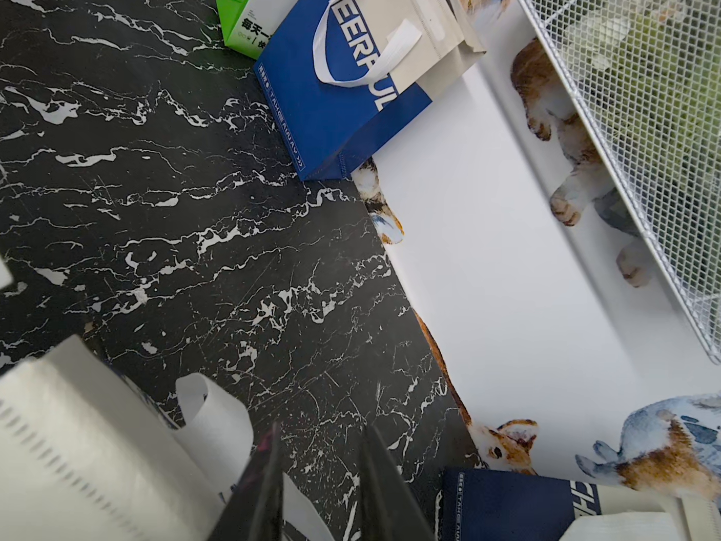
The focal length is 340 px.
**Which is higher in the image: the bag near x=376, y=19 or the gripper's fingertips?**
the bag near x=376, y=19

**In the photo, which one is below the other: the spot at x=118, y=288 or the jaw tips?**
the jaw tips

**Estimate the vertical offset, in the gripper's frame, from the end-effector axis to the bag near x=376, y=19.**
0.132 m up

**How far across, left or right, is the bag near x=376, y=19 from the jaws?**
0.060 m right

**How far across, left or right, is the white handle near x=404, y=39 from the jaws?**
0.087 m right

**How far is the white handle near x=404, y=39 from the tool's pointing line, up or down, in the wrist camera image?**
0.111 m up

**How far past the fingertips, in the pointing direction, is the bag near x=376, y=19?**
0.421 m

